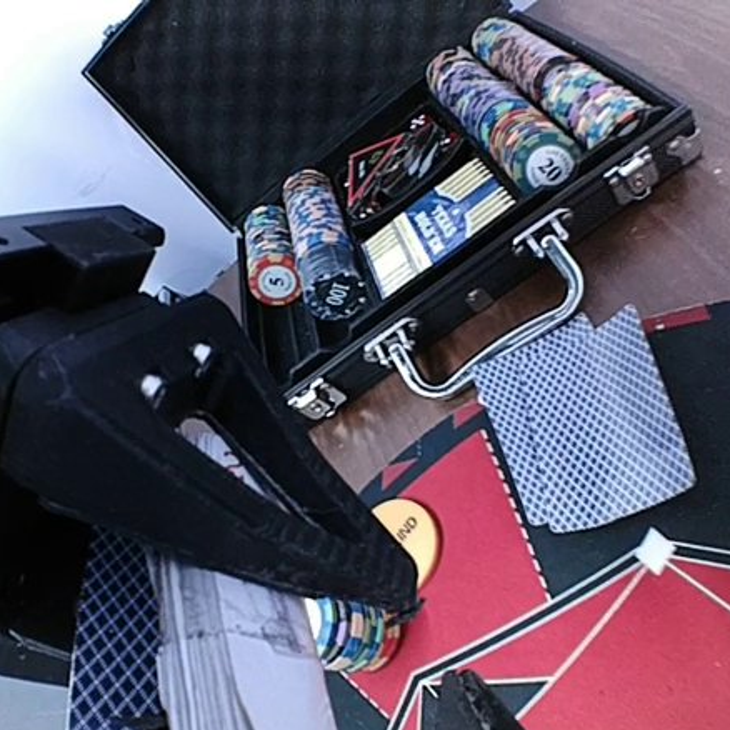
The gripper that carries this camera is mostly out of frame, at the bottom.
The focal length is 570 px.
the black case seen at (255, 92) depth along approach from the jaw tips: 16.3 inches
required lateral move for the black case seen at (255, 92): left
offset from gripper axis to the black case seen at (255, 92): 2.3 inches left, 5.9 inches up
